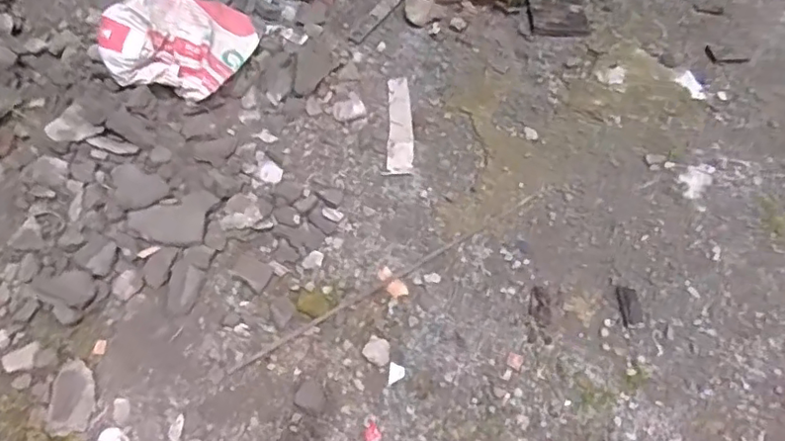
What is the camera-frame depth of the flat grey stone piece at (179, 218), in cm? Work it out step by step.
Edge pixels: (130, 229), (219, 199)
Real size parallel to the image plane ≈ 26.0 cm
Size in the image = sqrt((219 - 130)^2 + (229 - 199)^2) = 94 px
Focal length ≈ 580 px
Depth = focal length * real size / size in the image = 580 * 26.0 / 94 = 160.4 cm
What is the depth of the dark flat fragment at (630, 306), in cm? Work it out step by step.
Edge pixels: (621, 285), (632, 326)
Real size parallel to the image plane ≈ 11.5 cm
Size in the image = sqrt((632 - 621)^2 + (326 - 285)^2) = 42 px
Depth = focal length * real size / size in the image = 580 * 11.5 / 42 = 158.8 cm
